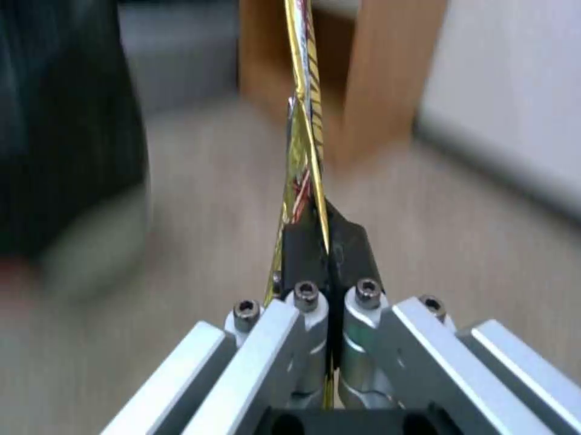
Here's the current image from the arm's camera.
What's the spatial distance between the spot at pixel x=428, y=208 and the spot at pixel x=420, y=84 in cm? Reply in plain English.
Approximately 37.7 centimeters.
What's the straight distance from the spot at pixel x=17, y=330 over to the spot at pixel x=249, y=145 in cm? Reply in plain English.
38.0 centimeters
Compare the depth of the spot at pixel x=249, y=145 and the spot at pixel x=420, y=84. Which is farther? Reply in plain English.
Probably the spot at pixel x=420, y=84.
